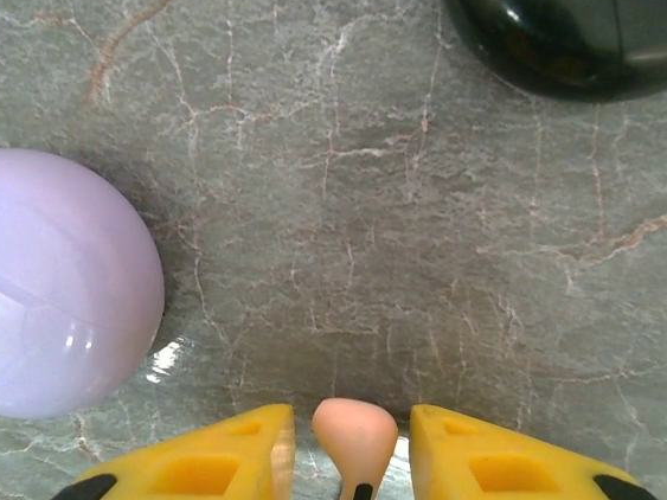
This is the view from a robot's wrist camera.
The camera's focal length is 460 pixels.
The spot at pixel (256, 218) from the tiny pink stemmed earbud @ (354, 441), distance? Around 0.045 m, point to point.
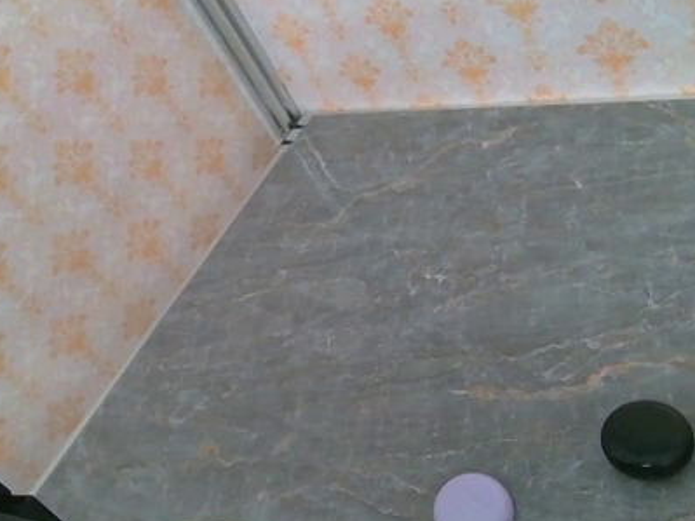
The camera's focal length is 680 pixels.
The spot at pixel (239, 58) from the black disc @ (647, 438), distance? Around 0.658 m, point to point.
